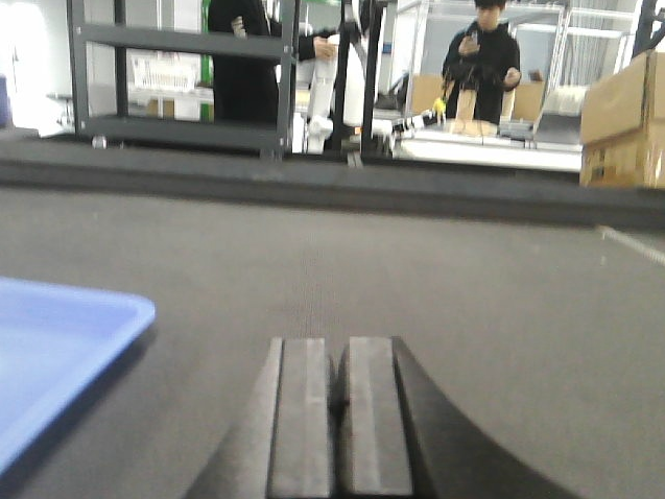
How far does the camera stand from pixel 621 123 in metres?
1.014

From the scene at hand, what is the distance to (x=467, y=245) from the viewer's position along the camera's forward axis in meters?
0.811

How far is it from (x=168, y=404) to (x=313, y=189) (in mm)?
615

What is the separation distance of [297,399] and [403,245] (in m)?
0.706

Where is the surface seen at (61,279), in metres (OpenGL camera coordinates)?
(-0.302, -0.033, -0.581)

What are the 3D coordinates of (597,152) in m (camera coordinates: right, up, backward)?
(0.563, 0.206, -1.099)

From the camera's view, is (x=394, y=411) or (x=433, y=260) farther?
(x=433, y=260)

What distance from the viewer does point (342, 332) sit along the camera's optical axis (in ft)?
1.681

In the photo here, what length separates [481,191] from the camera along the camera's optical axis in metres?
0.960

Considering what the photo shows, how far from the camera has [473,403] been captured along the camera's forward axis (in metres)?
0.412

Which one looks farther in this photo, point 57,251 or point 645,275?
point 645,275

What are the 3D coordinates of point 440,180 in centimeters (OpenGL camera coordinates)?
(20.6, 13.3, -98.4)

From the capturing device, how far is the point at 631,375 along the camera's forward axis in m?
0.467

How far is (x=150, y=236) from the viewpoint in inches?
29.37

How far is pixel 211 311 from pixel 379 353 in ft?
1.462

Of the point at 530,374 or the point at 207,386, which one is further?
the point at 530,374

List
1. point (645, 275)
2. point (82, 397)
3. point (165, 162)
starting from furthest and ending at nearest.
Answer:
point (165, 162), point (645, 275), point (82, 397)

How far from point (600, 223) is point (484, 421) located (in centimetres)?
71.8

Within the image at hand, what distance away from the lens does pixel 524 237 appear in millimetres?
874

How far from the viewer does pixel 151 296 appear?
0.556m

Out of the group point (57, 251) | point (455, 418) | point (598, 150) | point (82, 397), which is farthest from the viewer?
point (598, 150)

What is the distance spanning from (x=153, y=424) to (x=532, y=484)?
1.117 ft

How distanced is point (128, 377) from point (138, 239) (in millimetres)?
355
